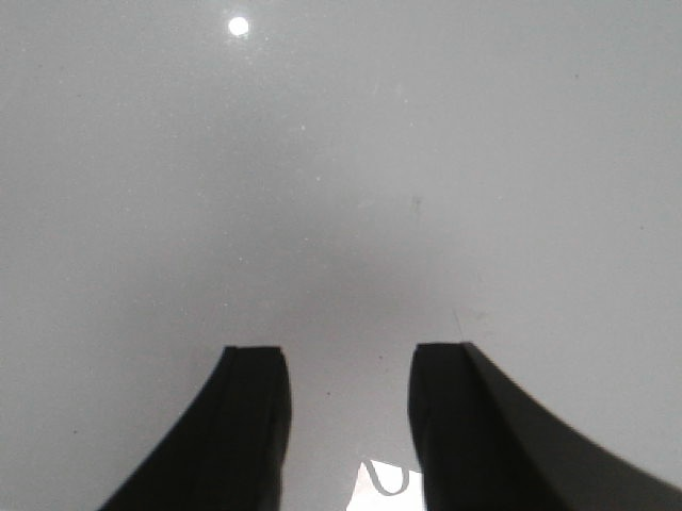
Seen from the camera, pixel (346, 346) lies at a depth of 239 millimeters.
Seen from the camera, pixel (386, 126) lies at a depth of 259 millimeters.
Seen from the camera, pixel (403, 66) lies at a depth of 266 millimeters.
